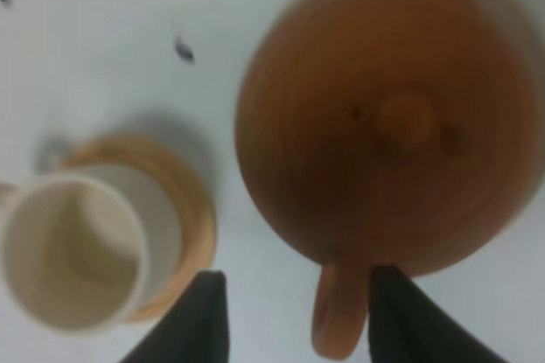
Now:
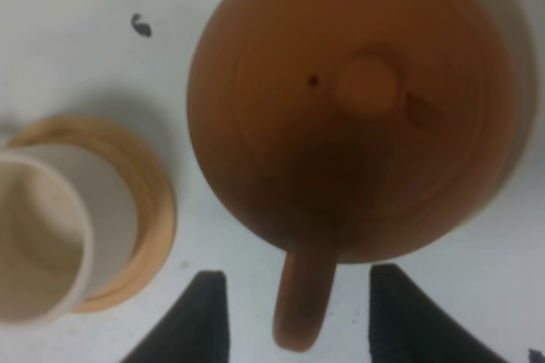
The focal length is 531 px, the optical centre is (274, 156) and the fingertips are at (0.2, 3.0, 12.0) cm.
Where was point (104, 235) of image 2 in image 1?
[157, 250]
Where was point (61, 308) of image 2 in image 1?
[117, 318]
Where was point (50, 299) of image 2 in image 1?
[106, 310]
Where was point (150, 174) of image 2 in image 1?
[192, 192]
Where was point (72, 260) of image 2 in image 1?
[124, 273]
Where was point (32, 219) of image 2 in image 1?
[85, 235]
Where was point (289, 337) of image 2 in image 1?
[328, 345]
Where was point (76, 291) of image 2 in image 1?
[132, 303]
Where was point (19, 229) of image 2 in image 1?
[73, 244]
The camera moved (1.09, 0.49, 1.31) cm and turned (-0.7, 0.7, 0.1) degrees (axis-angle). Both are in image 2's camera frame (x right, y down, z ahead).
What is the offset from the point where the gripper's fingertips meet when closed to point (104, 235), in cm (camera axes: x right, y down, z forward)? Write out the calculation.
In image 1: (157, 250)
Lens distortion: small
Corrected for the turn = (157, 250) rotated by (0.7, -0.7, -0.1) degrees = (151, 244)
Disparity in x = 151 - 104 = 47 px
Pixels from centre = 151 - 274 = -123 px
Depth = (focal length · move right - pixels from centre · move ahead) / disparity = (531 · 1.09 - (-123) · 1.31) / 47 = (578.79 - (-161.13)) / 47 = 739.92 / 47 = 15.7 cm
Right of the camera = (x - centre x) · depth / focal length = (104 - 274) · 15.7 / 531 = -5.0 cm
Down from the camera = (y - centre y) · depth / focal length = (235 - 156) · 15.7 / 531 = 2.3 cm
Offset = (right, down, depth) - fingertips = (-5.0, 2.3, 15.7) - (0.2, 3.0, 12.0) = (-5.2, -0.7, 3.7) cm
Between the fingers? no
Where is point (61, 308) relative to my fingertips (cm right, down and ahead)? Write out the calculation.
In image 1: (117, 318)
Lens distortion: small
Corrected for the turn = (117, 318) rotated by (0.7, -0.7, -0.1) degrees = (111, 312)
Disparity in x = 111 - 61 = 50 px
Pixels from centre = 111 - 274 = -163 px
Depth = (focal length · move right - pixels from centre · move ahead) / disparity = (531 · 1.09 - (-163) · 1.31) / 50 = (578.79 - (-213.53)) / 50 = 792.32 / 50 = 15.8 cm
Right of the camera = (x - centre x) · depth / focal length = (61 - 274) · 15.8 / 531 = -6.3 cm
Down from the camera = (y - centre y) · depth / focal length = (308 - 156) · 15.8 / 531 = 4.5 cm
Offset = (right, down, depth) - fingertips = (-6.3, 4.5, 15.8) - (0.2, 3.0, 12.0) = (-6.5, 1.5, 3.8) cm
Between the fingers? no
